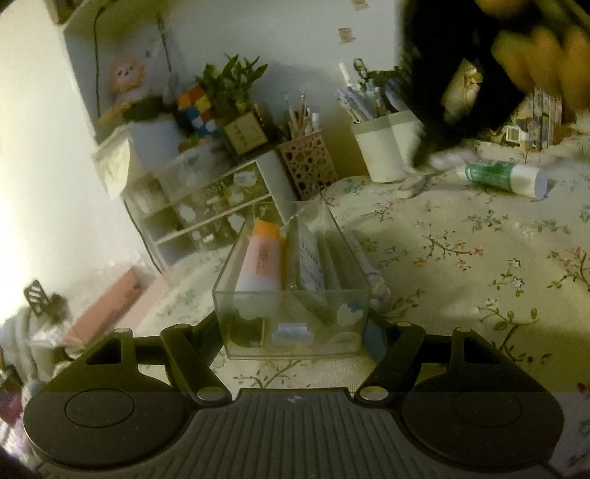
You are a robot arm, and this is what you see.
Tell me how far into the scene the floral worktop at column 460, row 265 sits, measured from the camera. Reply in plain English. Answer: The distance from the camera to the floral worktop at column 460, row 265 is 159 millimeters.
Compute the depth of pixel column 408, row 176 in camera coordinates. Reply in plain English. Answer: Looking through the camera, pixel column 408, row 176 is about 330 millimeters away.
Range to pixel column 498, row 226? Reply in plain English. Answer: Looking through the camera, pixel column 498, row 226 is about 171 millimeters away.
